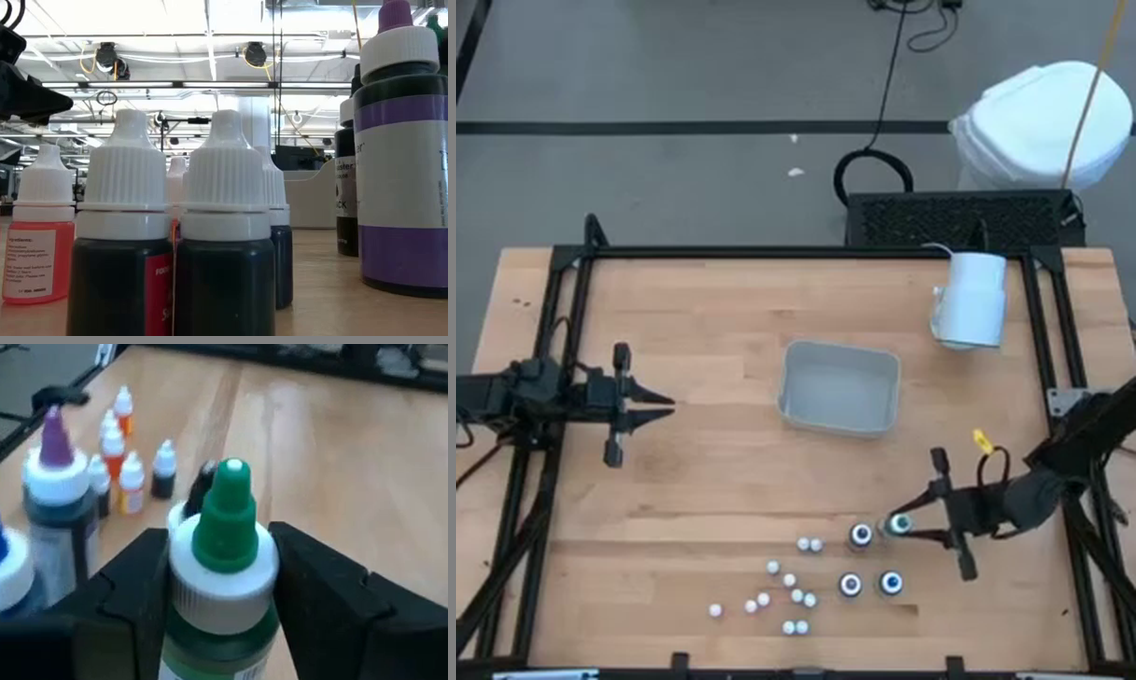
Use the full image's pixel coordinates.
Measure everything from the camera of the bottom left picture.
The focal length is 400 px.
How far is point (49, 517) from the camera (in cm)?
18.1
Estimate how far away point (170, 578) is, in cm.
9.1
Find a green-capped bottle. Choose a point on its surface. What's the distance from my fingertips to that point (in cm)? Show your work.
Where the fingertips would meet: pixel (219, 537), depth: about 10.9 cm
Green-capped bottle: pixel (218, 560), depth: about 8.6 cm
Ahead = object depth - fingertip depth = 8.6 - 10.9 = -2.3 cm
Right of the fingertips: about -0.2 cm
Down from the fingertips: about 0.1 cm
Straight-line distance = sqrt(ahead^2 + right^2 + down^2) = sqrt((-2.3)^2 + (-0.2)^2 + 0.1^2) = 2.3 cm
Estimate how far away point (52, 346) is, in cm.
310.8
